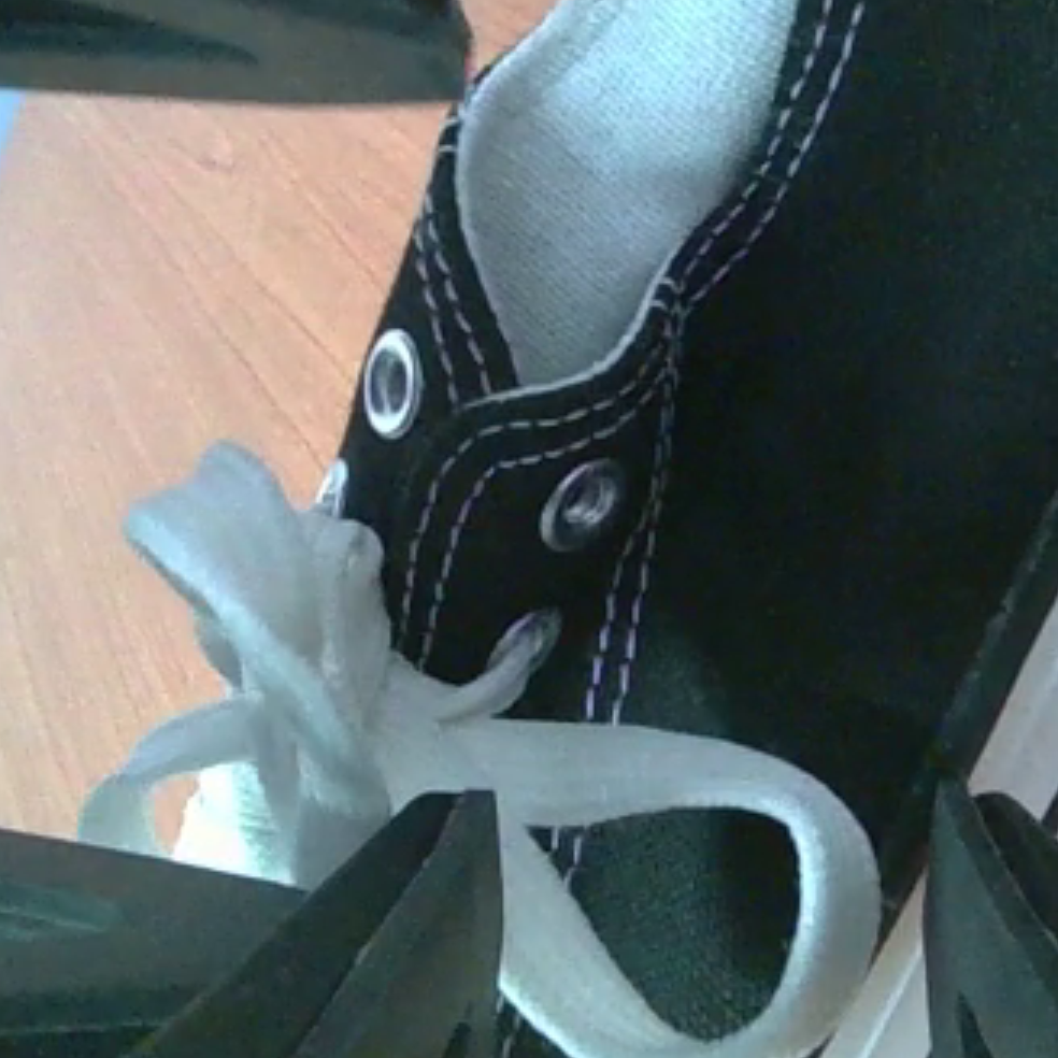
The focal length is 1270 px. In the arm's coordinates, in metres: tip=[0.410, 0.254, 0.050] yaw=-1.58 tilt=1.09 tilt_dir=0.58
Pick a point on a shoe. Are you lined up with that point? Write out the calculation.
Shoe: pixel (1030, 82)
Spot straight below the gripper: (755, 860)
Error right in the picture ~ 0.031 m
Error up in the picture ~ 0.055 m
Picture right, in the arm's axes = (cos(yaw), sin(yaw)) = (cos(-1.58), sin(-1.58)) = (-0.009, -1.000)
Picture up, in the arm's axes = (-sin(yaw), cos(yaw)) = (1.000, -0.009)
Move = error right * picture right + error up * picture up = 0.031 * (-0.009, -1.000) + 0.055 * (1.000, -0.009) = (0.055, -0.031) m
Target = tip + move = (0.410, 0.254) + (0.055, -0.031) = (0.465, 0.223) m
Distance to move = sqrt(0.055**2 + (-0.031)**2) = 0.063 m
Lined up (within 0.02 m)? 0.063 >= 0.02, so no
